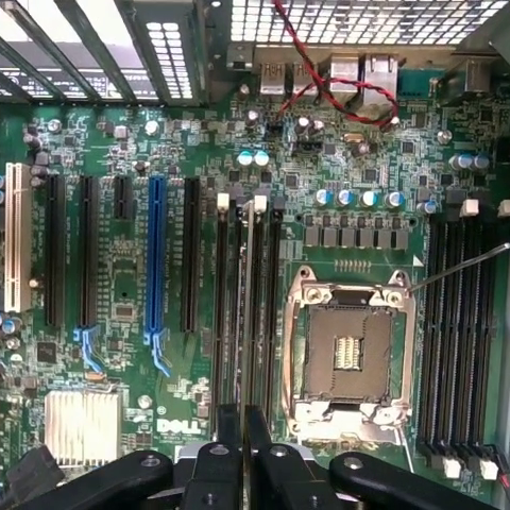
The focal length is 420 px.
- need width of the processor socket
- 3.1 inches
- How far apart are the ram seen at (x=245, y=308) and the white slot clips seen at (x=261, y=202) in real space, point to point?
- 2.5 inches
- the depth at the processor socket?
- 9.8 inches
